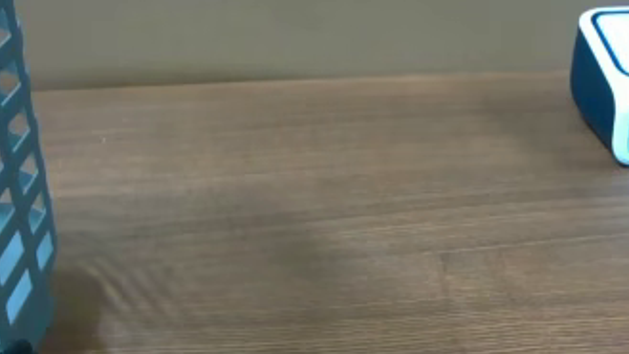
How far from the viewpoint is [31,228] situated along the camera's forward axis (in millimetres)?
335

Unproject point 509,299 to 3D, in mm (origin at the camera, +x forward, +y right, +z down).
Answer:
(343, 110, 69)

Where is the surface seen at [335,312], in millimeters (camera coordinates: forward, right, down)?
(345, 12, 74)

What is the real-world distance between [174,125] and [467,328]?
327 millimetres

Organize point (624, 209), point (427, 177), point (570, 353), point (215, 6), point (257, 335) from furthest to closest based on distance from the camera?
point (215, 6)
point (427, 177)
point (624, 209)
point (257, 335)
point (570, 353)

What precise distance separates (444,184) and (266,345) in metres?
0.18

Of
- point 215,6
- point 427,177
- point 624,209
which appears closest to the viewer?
point 624,209

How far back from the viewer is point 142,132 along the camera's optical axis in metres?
0.54

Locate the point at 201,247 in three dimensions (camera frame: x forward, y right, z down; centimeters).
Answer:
(40.4, -7.0, 4.4)

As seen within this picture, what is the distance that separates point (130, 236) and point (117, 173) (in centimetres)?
8.5

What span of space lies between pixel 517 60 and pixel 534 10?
5.3cm

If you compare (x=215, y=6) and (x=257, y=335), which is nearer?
(x=257, y=335)

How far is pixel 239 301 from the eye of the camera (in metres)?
0.36

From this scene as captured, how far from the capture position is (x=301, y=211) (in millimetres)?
429

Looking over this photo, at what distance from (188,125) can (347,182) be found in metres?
0.17

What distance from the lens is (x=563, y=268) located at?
0.36 m

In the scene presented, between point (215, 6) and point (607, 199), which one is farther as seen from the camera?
point (215, 6)

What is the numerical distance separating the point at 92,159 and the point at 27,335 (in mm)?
208

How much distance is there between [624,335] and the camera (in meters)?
0.32

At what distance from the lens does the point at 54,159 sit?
0.51 meters

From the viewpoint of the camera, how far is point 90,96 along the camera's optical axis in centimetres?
61.4

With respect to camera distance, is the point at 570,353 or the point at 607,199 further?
the point at 607,199

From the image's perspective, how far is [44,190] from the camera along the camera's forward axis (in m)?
0.35
